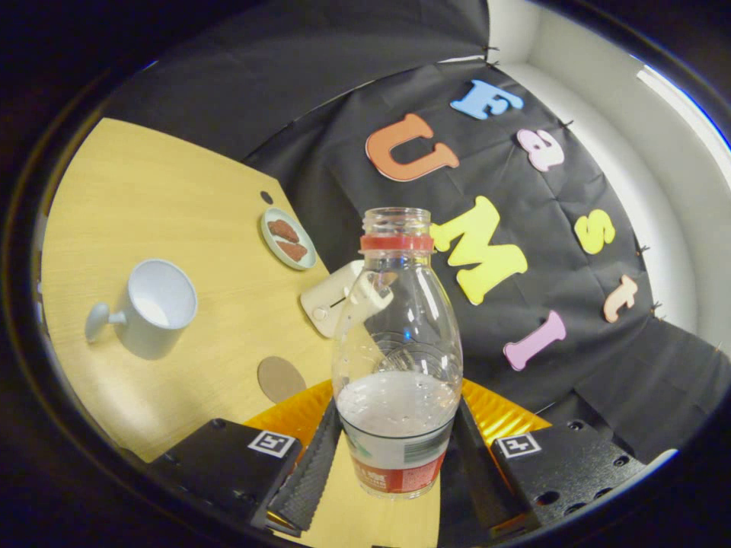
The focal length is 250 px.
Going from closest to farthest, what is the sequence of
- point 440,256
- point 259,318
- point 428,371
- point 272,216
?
point 428,371 → point 259,318 → point 272,216 → point 440,256

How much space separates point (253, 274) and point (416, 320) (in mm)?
467

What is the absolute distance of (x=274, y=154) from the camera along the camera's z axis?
2.862 feet

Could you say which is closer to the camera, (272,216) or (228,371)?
(228,371)

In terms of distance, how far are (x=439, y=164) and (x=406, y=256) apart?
2.895 feet

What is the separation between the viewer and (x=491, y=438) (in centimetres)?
6.6

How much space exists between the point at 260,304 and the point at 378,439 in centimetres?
40.9

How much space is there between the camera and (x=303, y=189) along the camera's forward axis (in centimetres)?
86.3

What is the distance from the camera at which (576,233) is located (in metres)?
0.746

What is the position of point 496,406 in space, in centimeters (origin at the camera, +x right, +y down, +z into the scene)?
(5.9, 7.1, 8.9)

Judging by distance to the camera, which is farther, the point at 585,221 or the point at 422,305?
the point at 585,221

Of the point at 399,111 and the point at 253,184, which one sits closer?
the point at 253,184

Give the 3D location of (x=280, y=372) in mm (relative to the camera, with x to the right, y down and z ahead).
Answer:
(-145, 182, 366)

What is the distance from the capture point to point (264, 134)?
81.5 centimetres

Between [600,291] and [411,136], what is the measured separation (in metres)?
1.102

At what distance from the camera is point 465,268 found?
800 millimetres

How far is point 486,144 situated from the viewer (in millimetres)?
791

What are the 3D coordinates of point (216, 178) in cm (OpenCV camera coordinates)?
(-41.3, -29.6, 54.1)

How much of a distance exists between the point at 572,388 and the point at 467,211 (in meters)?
1.025

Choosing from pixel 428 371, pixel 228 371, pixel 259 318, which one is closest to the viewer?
pixel 428 371

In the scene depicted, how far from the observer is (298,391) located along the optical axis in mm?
363

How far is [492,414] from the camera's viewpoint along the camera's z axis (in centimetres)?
8.3

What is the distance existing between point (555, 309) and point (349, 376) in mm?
997
